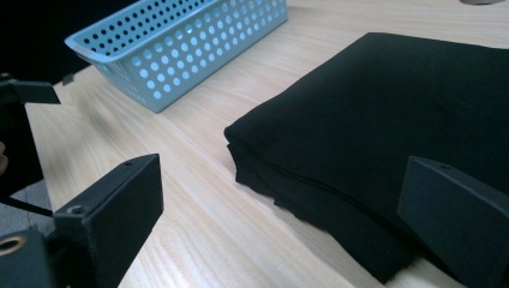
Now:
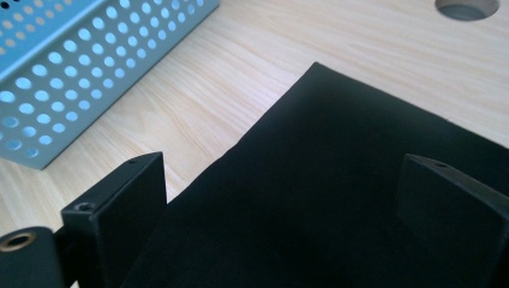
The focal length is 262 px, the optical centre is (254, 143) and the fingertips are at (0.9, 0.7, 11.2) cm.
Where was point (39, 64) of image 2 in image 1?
[169, 36]
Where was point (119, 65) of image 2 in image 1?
[220, 45]
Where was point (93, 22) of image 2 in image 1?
[204, 16]
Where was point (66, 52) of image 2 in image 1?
[185, 32]
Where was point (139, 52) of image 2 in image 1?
[234, 40]
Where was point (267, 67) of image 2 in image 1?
[330, 45]
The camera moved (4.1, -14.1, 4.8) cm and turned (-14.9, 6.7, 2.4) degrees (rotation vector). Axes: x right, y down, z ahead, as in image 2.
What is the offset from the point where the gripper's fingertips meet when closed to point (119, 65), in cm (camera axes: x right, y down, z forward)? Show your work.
Same point in image 1: (220, 45)
Lens distortion: small
Without the rotation = (220, 45) rotated by (14.9, -6.7, -2.4) degrees = (174, -45)
Parallax in y = -45 − 65 = -110 px
Pixels from centre = -45 − 143 = -188 px
Depth = (focal length × move down − pixels from centre × move ahead) ÷ parallax = (262 × (-14.1) − (-188) × 4.8) ÷ (-110) = (-3694.2 − (-902.4)) ÷ (-110) = -2791.8 ÷ (-110) = 25.4 cm
Right of the camera ≈ -13.2 cm
Down from the camera ≈ -7.7 cm
Offset = (right, down, depth) − fingertips = (-13.2, -7.7, 25.4) − (0.9, 0.7, 11.2) = (-14.1, -8.4, 14.2) cm
If I closed now, would that point be between the fingertips? no
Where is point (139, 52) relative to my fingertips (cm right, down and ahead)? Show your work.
Same point in image 1: (234, 40)
Lens distortion: small
Without the rotation = (234, 40) rotated by (14.9, -6.7, -2.4) degrees = (190, -51)
Parallax in y = -51 − 52 = -103 px
Pixels from centre = -51 − 143 = -194 px
Depth = (focal length × move down − pixels from centre × move ahead) ÷ parallax = (262 × (-14.1) − (-194) × 4.8) ÷ (-103) = (-3694.2 − (-931.2)) ÷ (-103) = -2763 ÷ (-103) = 26.8 cm
Right of the camera ≈ -11.8 cm
Down from the camera ≈ -9.5 cm
Offset = (right, down, depth) − fingertips = (-11.8, -9.5, 26.8) − (0.9, 0.7, 11.2) = (-12.7, -10.2, 15.6) cm
If I closed now, would that point be between the fingertips? no
